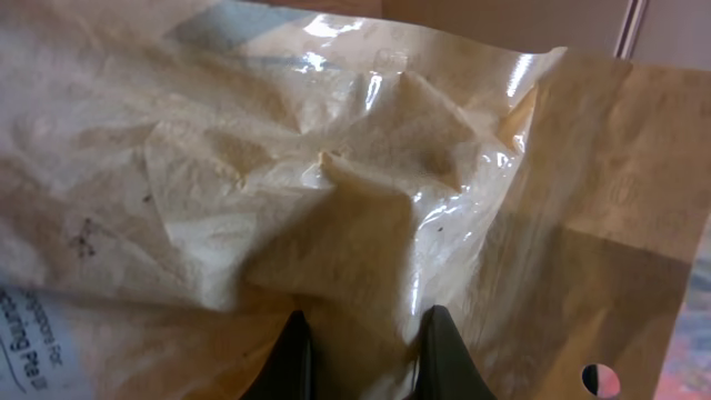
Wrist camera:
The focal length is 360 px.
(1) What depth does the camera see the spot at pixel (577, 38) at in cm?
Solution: Approximately 64.3 cm.
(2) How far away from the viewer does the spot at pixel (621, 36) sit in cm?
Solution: The camera is 62.6 cm from the spot at pixel (621, 36).
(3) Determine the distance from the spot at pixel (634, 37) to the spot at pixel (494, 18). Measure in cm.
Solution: Estimated: 23.8 cm.
